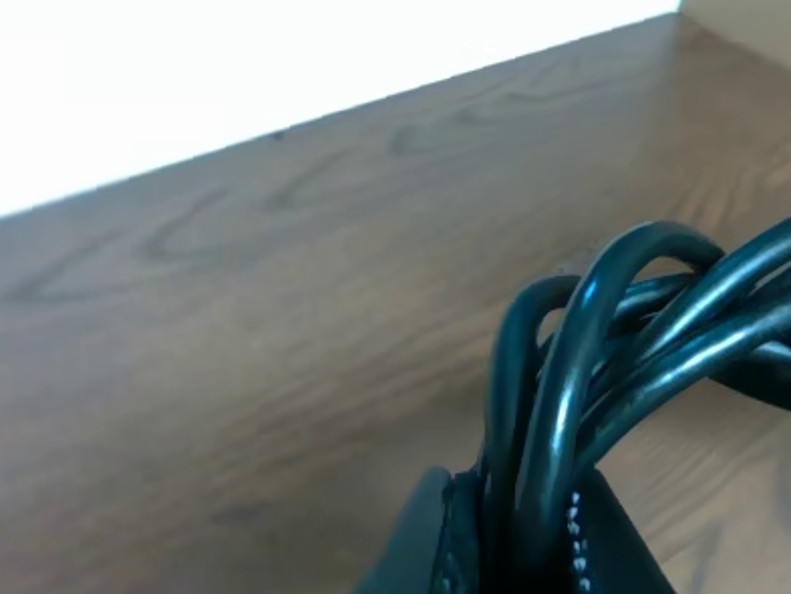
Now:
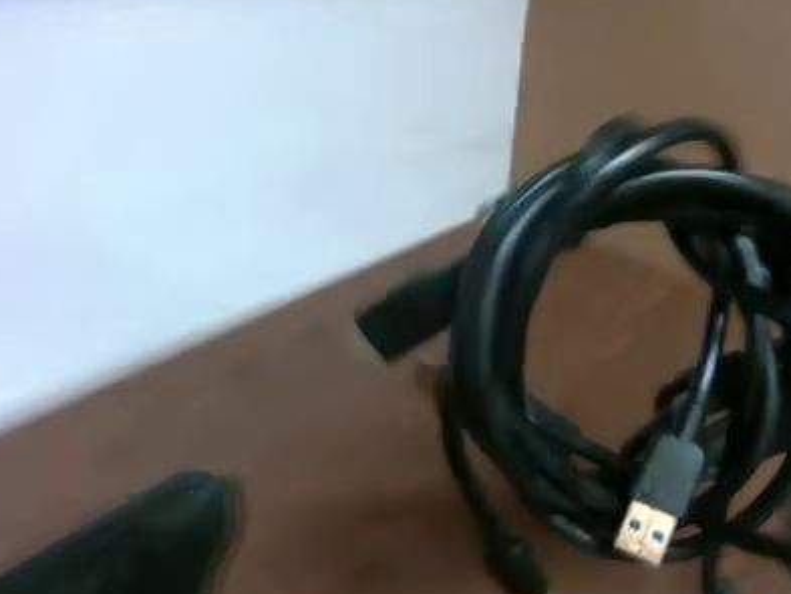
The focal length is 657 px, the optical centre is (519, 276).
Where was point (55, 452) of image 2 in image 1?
[231, 192]
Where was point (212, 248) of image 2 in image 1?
[379, 9]
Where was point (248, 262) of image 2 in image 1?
[412, 31]
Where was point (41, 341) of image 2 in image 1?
[218, 83]
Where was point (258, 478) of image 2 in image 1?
[416, 246]
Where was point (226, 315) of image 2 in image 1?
[386, 85]
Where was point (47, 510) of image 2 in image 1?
[227, 243]
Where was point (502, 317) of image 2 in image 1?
moved
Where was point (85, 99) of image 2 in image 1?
out of view
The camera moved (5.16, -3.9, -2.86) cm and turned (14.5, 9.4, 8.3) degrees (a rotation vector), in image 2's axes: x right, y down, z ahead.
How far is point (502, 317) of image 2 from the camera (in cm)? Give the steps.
Same point in image 1: it moved, so can't triangulate
Depth ≈ 14.2 cm
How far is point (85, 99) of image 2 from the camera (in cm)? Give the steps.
Same point in image 1: out of view, so can't triangulate
Depth ≈ 53.6 cm
